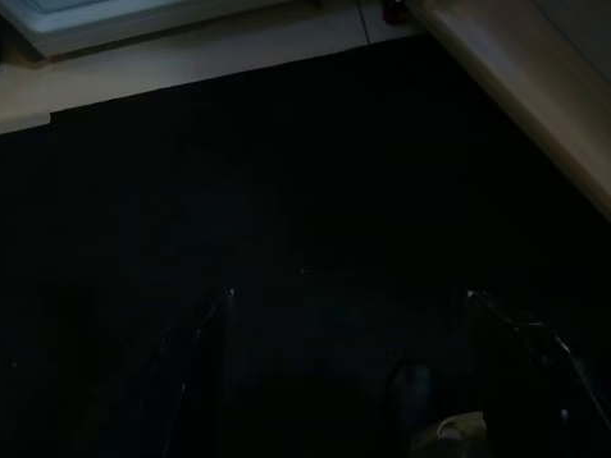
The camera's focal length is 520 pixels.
(1) Estimate depth: point (58, 269). Report lengths in inches.
Solution: About 20.9 inches
(2) How far does point (58, 269) sit from point (44, 7) (inches)?
Solution: About 9.9 inches
(3) What's the depth of point (167, 342) in this frame (inches)?
Solution: About 3.2 inches
(4) Estimate the distance between the camera and point (337, 326). Report lengths in inches.
Solution: About 21.0 inches
(5) Estimate the true distance between point (337, 326) and point (269, 96). Report lengths in inches.
Solution: About 10.0 inches
(6) What is the depth value of point (44, 7) (inches)?
Solution: About 19.3 inches
(7) Measure point (119, 147) to point (39, 379), straight line. Report lengths in inches.
Solution: About 9.8 inches
(8) Point (39, 379) is how far from the camera (inches)?
Solution: About 20.2 inches
